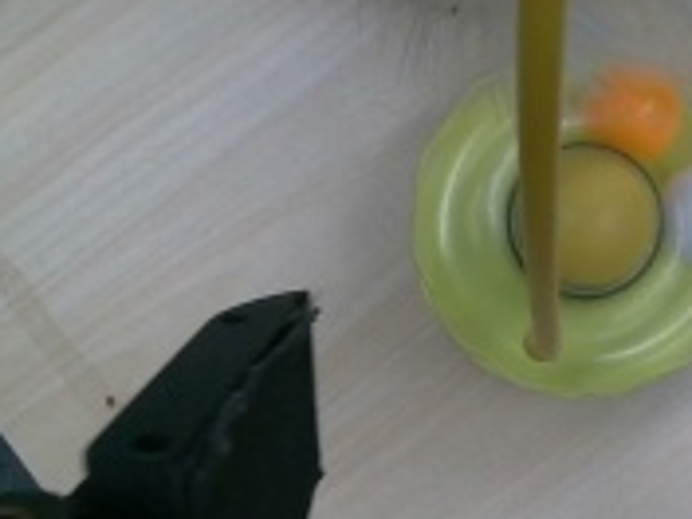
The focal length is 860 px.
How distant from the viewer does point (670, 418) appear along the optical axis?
0.246 meters

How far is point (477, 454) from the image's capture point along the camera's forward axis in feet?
0.846

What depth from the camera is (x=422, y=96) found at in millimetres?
266

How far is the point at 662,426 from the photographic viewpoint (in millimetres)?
246

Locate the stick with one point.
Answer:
[540, 88]

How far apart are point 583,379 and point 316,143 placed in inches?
4.54

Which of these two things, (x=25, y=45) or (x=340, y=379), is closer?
(x=340, y=379)

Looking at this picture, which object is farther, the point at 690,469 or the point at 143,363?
the point at 143,363

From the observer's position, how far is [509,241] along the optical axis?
0.671ft

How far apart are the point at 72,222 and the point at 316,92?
0.086 meters

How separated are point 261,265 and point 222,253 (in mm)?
13

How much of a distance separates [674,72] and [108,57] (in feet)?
0.575

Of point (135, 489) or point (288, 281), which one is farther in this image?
point (288, 281)

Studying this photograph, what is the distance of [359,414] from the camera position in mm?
266

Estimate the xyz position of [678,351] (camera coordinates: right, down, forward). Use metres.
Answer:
(0.081, 0.022, 0.197)

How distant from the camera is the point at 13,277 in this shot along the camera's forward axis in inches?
11.49

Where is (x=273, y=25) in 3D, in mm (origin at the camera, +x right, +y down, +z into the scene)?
(-21, -72, 277)

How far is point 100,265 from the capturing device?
286mm
